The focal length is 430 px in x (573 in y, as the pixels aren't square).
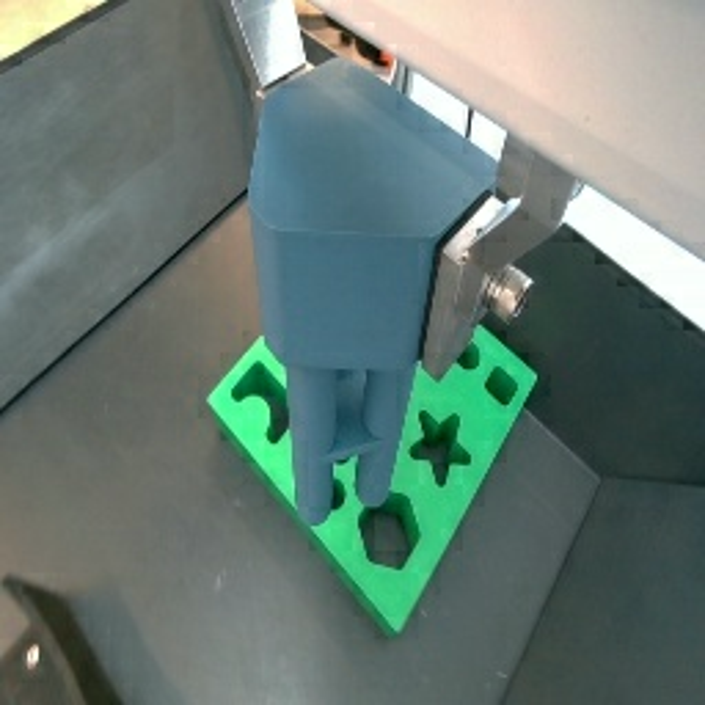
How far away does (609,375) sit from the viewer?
15.43 inches

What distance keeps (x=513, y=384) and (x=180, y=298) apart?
380 mm

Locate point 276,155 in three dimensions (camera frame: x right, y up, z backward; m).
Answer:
(-0.019, 0.041, -0.118)

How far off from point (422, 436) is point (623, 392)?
0.18m

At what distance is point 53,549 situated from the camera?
397 mm

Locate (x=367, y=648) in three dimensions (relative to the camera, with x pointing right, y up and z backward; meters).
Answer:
(0.020, -0.194, -0.373)

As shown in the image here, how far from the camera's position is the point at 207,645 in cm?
37.0

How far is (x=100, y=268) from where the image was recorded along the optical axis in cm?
48.7

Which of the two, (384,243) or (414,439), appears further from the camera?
(414,439)

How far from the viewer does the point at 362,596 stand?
14.10 inches

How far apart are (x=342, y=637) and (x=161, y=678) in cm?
15.5

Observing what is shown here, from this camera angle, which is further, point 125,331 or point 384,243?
point 125,331

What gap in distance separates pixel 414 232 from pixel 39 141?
0.51m

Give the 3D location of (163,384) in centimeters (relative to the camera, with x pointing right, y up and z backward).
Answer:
(-19.7, -2.6, -46.7)

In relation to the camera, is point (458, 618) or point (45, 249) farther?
point (45, 249)

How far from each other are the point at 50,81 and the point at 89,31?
6.1 centimetres

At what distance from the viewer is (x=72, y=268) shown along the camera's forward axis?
1.550ft

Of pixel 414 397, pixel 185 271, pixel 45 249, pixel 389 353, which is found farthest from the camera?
pixel 185 271

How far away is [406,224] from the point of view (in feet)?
0.36

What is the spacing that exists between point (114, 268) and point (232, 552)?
28.4 cm

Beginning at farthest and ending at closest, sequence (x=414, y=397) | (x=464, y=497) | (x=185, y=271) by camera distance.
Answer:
(x=185, y=271)
(x=414, y=397)
(x=464, y=497)

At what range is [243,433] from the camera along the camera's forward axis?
39.4 cm

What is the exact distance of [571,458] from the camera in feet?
1.47
